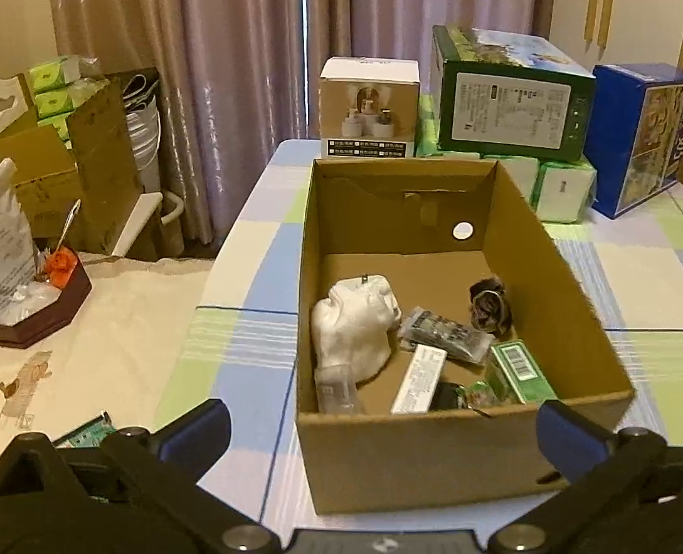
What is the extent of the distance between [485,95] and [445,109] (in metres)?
0.06

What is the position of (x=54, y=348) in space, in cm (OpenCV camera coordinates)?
(-60.0, 14.3, 83.5)

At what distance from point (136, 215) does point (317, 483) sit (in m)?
1.25

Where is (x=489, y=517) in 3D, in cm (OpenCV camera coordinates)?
(11.1, 18.5, 31.3)

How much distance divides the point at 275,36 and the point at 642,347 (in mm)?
1469

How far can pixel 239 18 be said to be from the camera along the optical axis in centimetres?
142.9

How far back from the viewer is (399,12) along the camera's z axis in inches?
53.97

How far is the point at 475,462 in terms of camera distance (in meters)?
0.28

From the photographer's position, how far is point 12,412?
0.71m

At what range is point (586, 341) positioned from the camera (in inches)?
12.21

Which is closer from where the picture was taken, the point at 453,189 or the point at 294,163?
the point at 453,189

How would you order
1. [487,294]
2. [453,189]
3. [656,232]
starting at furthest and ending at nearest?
[656,232] → [453,189] → [487,294]

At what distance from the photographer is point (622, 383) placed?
258mm

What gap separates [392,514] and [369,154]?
478 mm

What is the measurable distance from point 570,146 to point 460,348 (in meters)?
0.34

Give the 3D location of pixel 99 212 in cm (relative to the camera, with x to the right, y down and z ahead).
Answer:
(-64.1, -17.1, 111.2)

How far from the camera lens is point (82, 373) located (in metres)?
0.78

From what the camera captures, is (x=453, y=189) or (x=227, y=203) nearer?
(x=453, y=189)

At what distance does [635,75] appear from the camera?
51.7 cm

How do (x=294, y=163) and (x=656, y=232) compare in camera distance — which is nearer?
(x=656, y=232)

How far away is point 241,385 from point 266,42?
1372mm

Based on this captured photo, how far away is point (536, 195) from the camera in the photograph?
61.0cm

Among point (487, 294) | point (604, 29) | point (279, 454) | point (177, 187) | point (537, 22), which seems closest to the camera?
point (279, 454)
